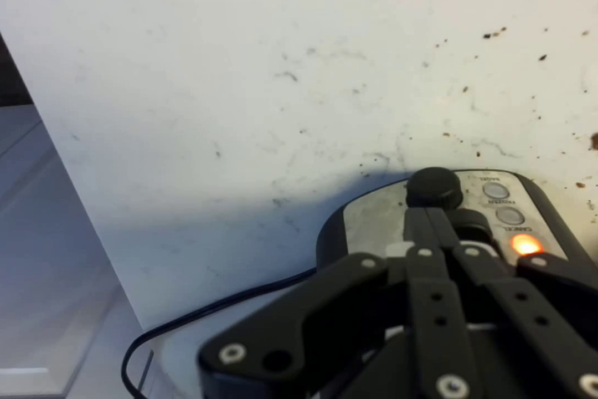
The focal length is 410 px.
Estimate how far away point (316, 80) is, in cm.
21.1
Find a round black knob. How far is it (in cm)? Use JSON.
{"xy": [434, 186], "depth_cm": 19.8}
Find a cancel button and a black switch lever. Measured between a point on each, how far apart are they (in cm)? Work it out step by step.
Cancel button: pixel (526, 244), depth ~ 18.0 cm
Black switch lever: pixel (473, 223), depth ~ 18.7 cm
Offset in the image plane ~ 2.3 cm
Depth offset = 18.7 - 18.0 = 0.7 cm
Distance = sqrt(offset in the image plane**2 + depth offset**2) = sqrt(2.3**2 + 0.7**2) = 2.4 cm
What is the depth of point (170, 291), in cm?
29.9
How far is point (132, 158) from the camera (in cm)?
23.0
